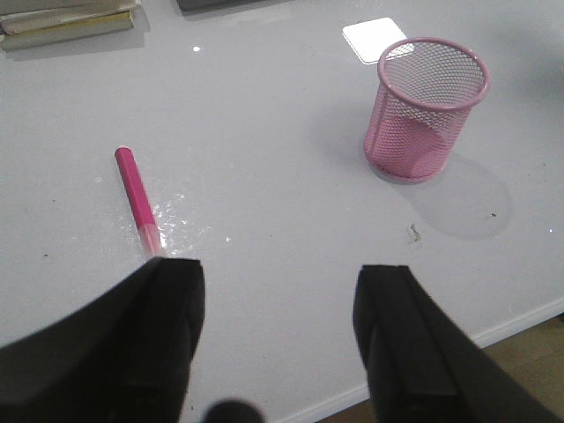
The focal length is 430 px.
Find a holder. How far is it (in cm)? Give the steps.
Position in the image: (429, 110)
Endpoints: (378, 169), (452, 42)
Span in pixels = √((452 - 378)² + (169 - 42)²) = 147 px
Real span ≈ 12.4 cm
Distance = focal length · real span / span in pixels = 430 · 12.4 / 147 = 36.3 cm
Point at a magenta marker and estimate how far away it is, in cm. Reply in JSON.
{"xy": [137, 198], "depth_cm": 37.5}
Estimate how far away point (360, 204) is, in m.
0.390
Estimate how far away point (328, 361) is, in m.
0.313
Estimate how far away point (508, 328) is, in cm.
32.9
